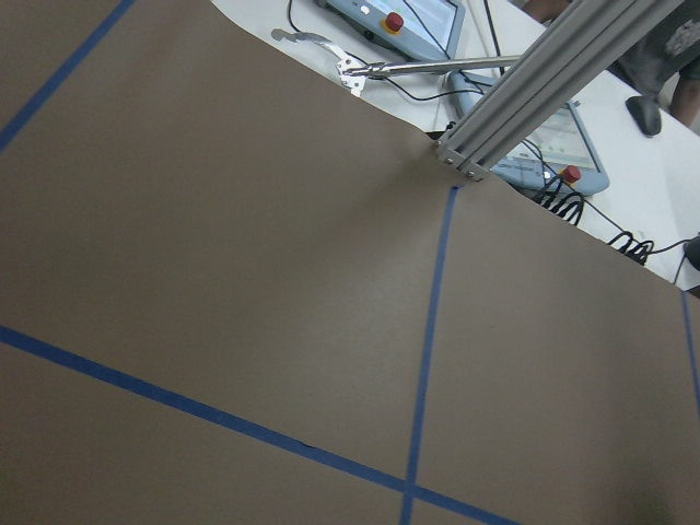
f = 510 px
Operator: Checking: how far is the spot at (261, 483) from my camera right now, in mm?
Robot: approx. 371 mm
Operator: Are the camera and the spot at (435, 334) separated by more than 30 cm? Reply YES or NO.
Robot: YES
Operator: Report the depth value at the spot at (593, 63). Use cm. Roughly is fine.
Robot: approx. 48 cm
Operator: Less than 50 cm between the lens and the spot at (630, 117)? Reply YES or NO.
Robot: NO
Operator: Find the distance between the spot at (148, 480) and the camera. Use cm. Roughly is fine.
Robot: approx. 34 cm
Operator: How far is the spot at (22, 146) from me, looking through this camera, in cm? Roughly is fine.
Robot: approx. 40 cm
